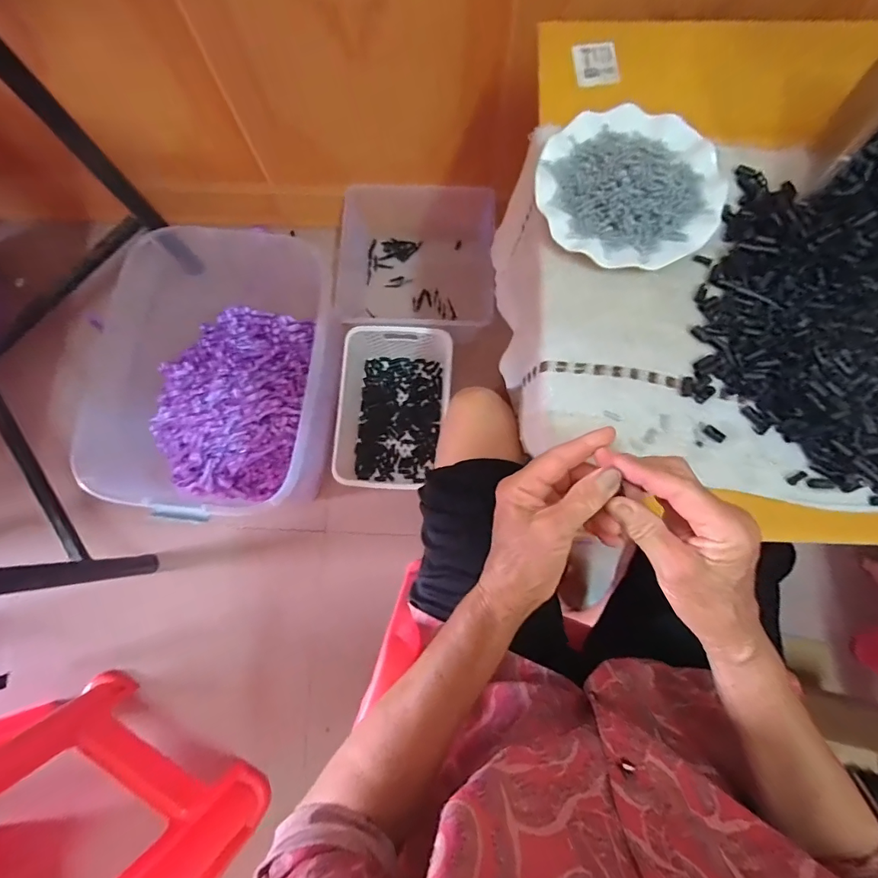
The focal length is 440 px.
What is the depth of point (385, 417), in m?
0.834
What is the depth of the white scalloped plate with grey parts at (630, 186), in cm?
44.2
